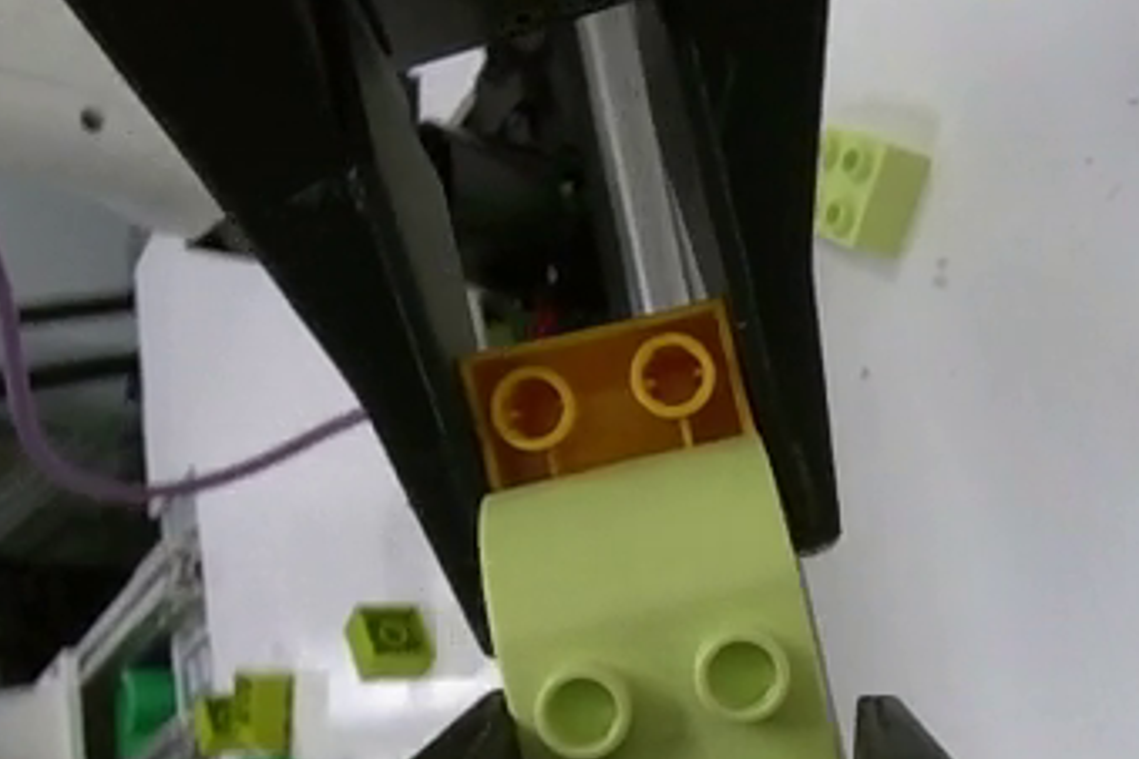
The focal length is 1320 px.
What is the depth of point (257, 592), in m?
0.81
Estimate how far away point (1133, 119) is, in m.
0.34
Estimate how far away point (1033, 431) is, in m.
0.36
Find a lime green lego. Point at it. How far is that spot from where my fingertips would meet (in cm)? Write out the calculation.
Where the fingertips would meet: at (696, 721), depth ≈ 14.9 cm
Lime green lego: at (646, 609), depth ≈ 13.3 cm
Ahead = object depth - fingertip depth = 13.3 - 14.9 = -1.6 cm
Right of the fingertips ≈ -0.4 cm
Down from the fingertips ≈ -1.3 cm
Straight-line distance = √(ahead² + right² + down²) = √((-1.6)² + (-0.4)² + (-1.3)²) = 2.1 cm
